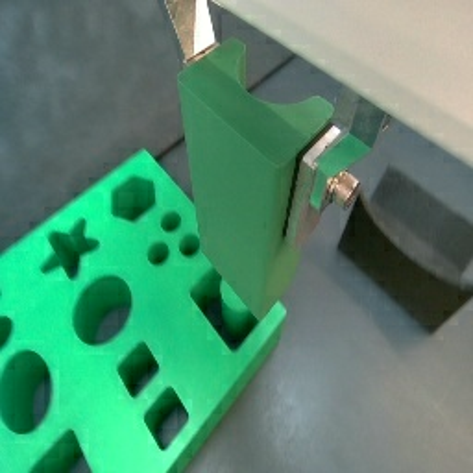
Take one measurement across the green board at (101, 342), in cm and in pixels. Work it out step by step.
Real size ≈ 23.1 cm
Edges: (17, 245), (194, 450)
Apparent size = √((194 − 17)² + (450 − 245)²) = 271 px
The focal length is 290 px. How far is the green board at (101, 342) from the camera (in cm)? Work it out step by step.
Distance from the camera = focal length × real size ÷ apparent size = 290 × 23.1 ÷ 271 = 24.7 cm
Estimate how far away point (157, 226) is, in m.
0.301
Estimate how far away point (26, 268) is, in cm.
27.8
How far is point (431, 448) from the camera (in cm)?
25.3
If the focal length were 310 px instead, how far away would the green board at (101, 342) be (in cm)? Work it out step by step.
Distance from the camera = focal length × real size ÷ apparent size = 310 × 23.1 ÷ 271 = 26.4 cm
